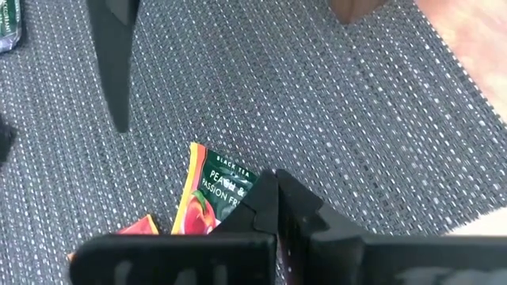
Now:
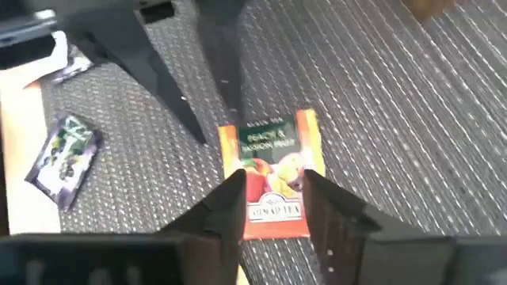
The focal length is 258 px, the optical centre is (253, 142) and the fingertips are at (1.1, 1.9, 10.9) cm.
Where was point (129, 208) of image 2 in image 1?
[46, 213]
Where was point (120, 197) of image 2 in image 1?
[36, 201]
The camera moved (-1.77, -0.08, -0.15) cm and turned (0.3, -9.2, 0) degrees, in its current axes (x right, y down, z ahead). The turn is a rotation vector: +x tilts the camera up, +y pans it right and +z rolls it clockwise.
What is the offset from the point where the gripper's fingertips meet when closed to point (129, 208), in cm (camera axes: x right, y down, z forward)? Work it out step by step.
Match in image 1: (46, 213)
Lens distortion: small, but the parallax is too slight for a reliable depth
Depth by eye ≈ 19.9 cm
Right of the camera = (x - centre x) · depth / focal length = (129 - 253) · 19.9 / 258 = -9.6 cm
Down from the camera = (y - centre y) · depth / focal length = (208 - 142) · 19.9 / 258 = 5.1 cm
Offset = (right, down, depth) - fingertips = (-9.6, 5.1, 19.9) - (1.1, 1.9, 10.9) = (-10.7, 3.2, 9.0) cm
Would closing now pinch that exact spot? no
